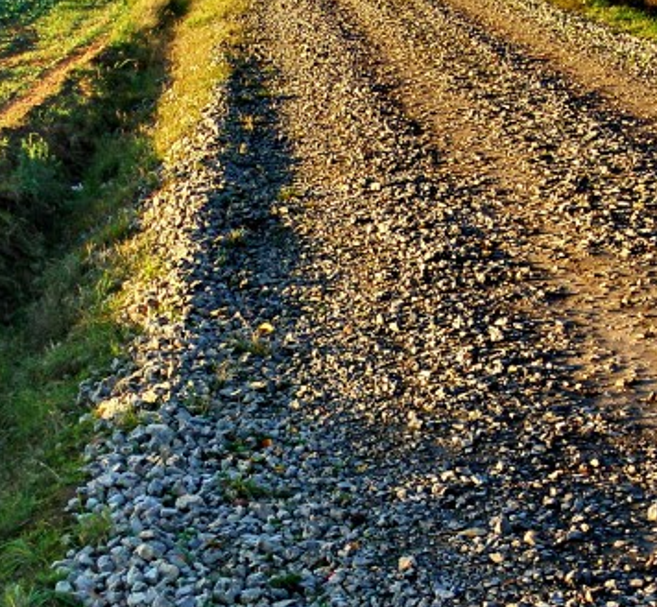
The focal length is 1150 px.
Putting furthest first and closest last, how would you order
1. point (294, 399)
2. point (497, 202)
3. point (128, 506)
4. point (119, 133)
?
point (119, 133)
point (497, 202)
point (294, 399)
point (128, 506)

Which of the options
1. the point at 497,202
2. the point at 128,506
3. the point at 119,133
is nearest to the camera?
the point at 128,506

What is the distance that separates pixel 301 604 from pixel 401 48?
56.1 feet

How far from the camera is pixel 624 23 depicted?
2323 centimetres

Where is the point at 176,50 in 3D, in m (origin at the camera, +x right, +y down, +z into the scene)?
(-3.43, -5.70, 25.75)

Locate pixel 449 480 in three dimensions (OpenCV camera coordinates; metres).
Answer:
(0.78, 1.14, 7.50)

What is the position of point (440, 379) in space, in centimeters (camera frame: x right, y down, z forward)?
(86, 58, 889)

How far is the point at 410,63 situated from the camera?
67.9ft

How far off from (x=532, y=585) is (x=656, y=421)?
2086 millimetres

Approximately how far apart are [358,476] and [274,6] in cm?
2321

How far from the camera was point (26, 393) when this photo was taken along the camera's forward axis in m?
9.89

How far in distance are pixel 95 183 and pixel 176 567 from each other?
1052 cm

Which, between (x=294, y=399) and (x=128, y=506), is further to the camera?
(x=294, y=399)

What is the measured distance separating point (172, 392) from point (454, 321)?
2493mm

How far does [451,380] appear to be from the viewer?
29.0 ft

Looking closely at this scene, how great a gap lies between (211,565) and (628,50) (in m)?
16.1

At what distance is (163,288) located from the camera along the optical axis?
1111 cm

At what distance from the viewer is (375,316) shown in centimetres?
1016

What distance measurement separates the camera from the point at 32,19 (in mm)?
30915

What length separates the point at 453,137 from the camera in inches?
611

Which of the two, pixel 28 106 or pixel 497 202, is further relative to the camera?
pixel 28 106

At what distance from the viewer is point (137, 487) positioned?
7.73 m

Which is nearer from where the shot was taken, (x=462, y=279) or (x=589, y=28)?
(x=462, y=279)
